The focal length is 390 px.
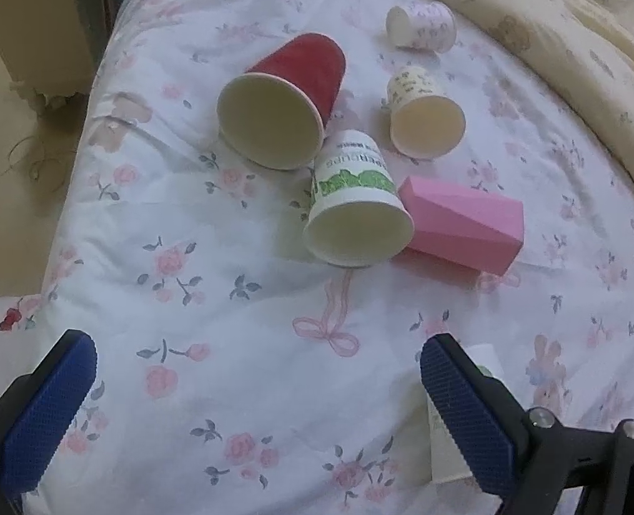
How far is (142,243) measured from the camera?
248 millimetres

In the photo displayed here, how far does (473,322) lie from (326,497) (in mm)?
173

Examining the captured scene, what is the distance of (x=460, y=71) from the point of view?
1.443 feet

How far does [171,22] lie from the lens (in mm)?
340

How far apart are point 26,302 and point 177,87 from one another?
44.9cm

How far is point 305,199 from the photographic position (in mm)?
302

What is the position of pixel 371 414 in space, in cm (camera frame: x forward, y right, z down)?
(24.2, 3.9, 10.5)

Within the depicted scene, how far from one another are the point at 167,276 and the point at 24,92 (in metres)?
0.91

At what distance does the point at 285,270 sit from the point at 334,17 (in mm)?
347

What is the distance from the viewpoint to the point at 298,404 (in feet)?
0.76

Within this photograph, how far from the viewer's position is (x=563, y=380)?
28.3 centimetres

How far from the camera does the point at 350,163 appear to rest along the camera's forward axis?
0.25 m

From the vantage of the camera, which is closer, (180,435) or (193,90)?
(180,435)

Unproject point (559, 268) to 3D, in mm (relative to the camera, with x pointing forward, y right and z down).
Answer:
(336, 249, 17)

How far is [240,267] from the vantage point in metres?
0.27

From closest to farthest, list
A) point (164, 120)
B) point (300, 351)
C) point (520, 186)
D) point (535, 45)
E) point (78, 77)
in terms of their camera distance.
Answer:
point (300, 351)
point (164, 120)
point (520, 186)
point (535, 45)
point (78, 77)

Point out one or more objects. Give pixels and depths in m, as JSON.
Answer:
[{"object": "floral bed sheet", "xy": [255, 298], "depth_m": 0.259}, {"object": "green-printed cup", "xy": [354, 205], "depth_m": 0.232}, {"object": "pink box", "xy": [468, 224], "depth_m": 0.266}, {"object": "cream cup", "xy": [423, 112], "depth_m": 0.306}, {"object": "red cup", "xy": [287, 105], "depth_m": 0.255}, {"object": "small patterned cup", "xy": [420, 24], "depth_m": 0.390}]

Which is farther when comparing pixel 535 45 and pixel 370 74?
pixel 535 45
